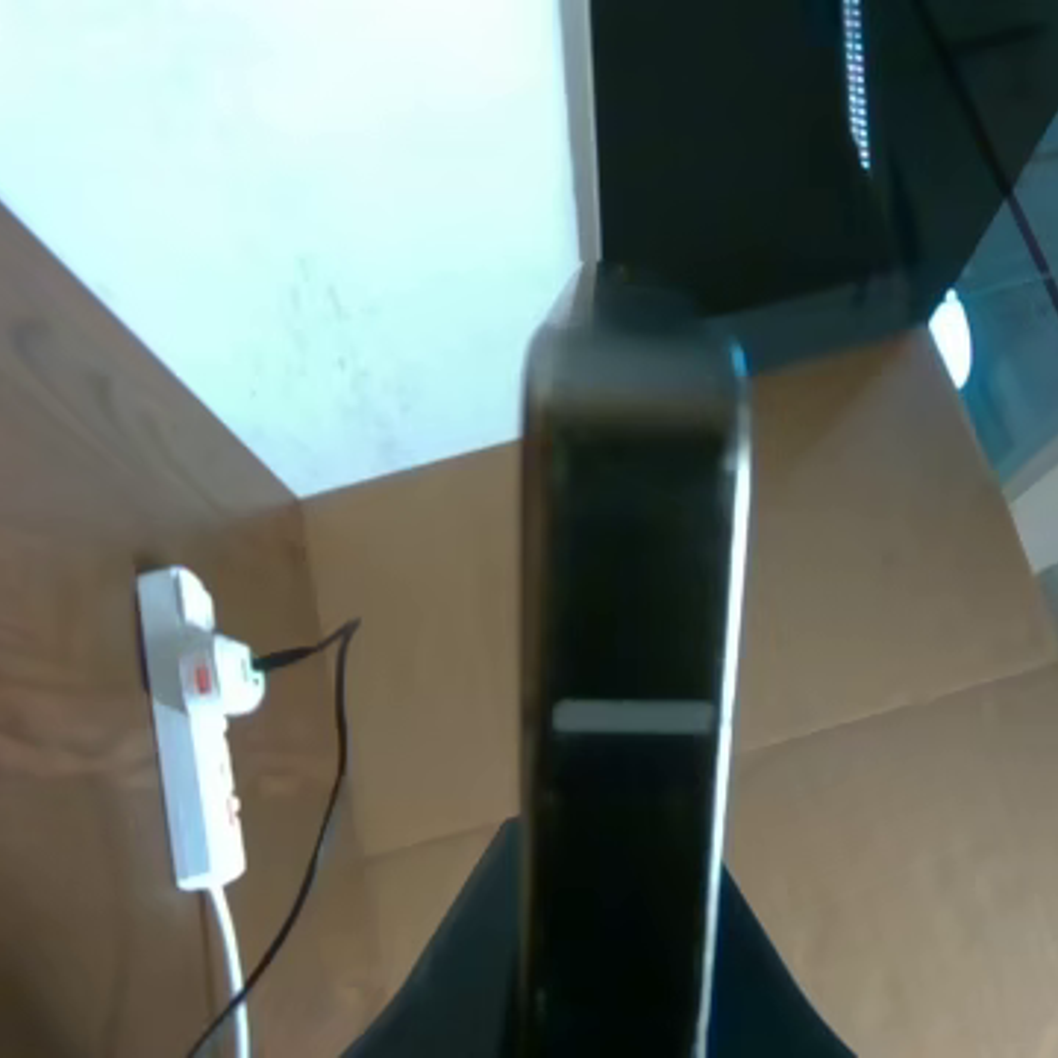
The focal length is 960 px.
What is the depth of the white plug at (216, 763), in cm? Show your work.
Actual span ≈ 20.2 cm
Edges: (188, 571), (233, 876)
Span in the image = √((233 − 188)² + (876 − 571)²) = 308 px
Depth = focal length × actual span / span in the image = 960 × 20.2 / 308 = 63.0 cm
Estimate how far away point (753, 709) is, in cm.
101.7
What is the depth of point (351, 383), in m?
0.894
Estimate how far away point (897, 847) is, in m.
0.970
